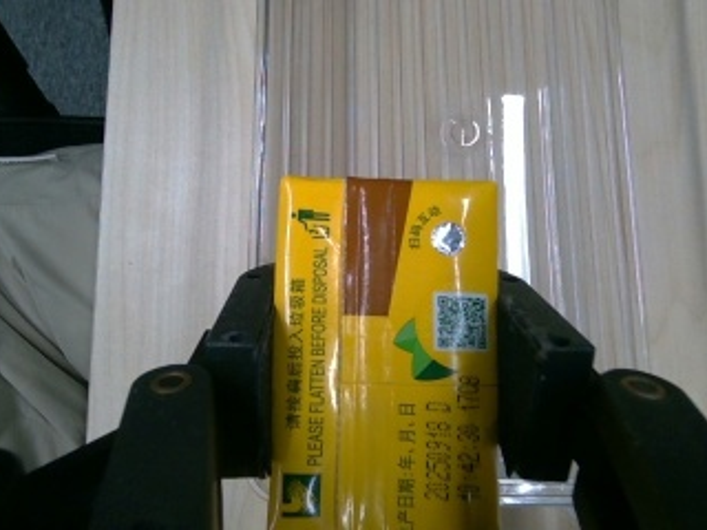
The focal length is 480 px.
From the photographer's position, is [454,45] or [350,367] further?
[454,45]

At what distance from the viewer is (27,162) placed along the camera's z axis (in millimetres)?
299

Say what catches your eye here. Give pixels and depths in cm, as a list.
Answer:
- yellow drink carton (387,341): 7.0 cm

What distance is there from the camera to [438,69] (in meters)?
0.220

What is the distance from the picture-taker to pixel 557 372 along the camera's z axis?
0.065 meters

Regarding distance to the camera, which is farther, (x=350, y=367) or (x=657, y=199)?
(x=657, y=199)

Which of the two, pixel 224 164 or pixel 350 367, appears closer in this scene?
pixel 350 367

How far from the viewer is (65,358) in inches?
11.09

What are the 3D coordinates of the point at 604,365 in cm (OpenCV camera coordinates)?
(10.4, 4.2, 20.4)

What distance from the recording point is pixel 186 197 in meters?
0.202

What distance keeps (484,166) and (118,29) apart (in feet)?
0.578

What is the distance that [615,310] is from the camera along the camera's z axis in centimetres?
20.8

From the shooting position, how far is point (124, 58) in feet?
0.686

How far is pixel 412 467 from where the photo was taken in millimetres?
68

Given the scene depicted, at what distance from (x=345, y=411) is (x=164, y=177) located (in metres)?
0.167

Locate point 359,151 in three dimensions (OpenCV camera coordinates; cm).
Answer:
(0.2, -5.0, 21.2)

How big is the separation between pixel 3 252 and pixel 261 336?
28.5 centimetres

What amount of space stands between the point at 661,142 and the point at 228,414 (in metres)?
0.233
